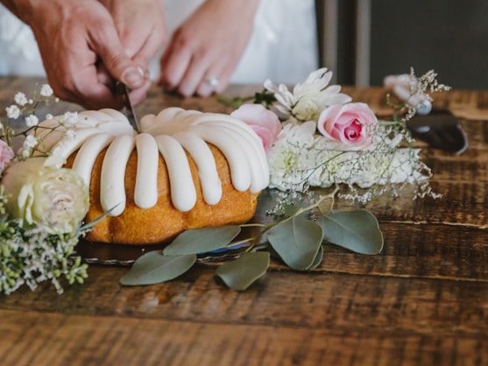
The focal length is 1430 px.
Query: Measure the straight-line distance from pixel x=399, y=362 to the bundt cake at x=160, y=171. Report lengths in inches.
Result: About 11.9 in
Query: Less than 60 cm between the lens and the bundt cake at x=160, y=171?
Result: No
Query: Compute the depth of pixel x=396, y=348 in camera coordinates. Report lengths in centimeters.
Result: About 109.6 cm
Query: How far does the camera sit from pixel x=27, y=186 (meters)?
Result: About 1.202 m
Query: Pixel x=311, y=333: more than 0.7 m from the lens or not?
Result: Yes
